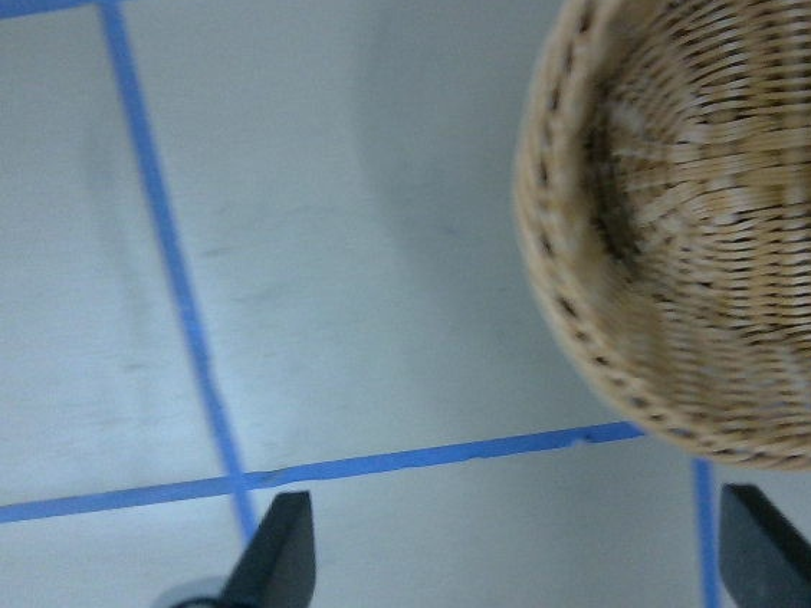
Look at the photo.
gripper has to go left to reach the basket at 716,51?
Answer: no
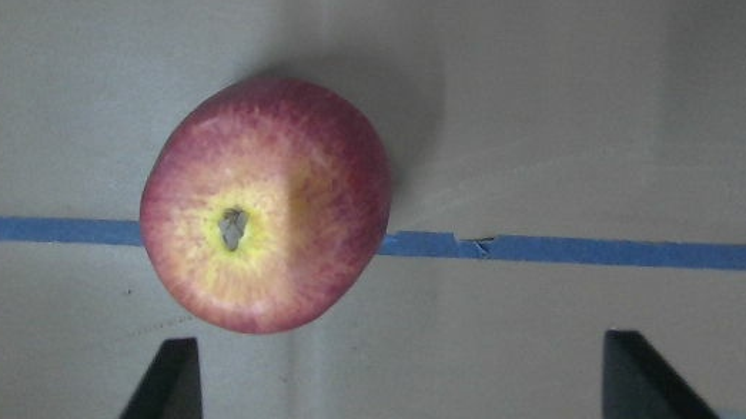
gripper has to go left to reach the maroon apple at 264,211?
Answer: yes
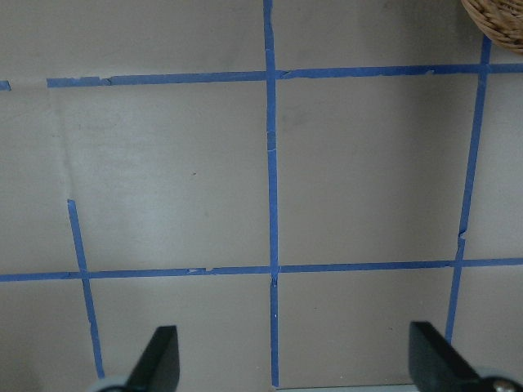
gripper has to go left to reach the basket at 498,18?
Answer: no
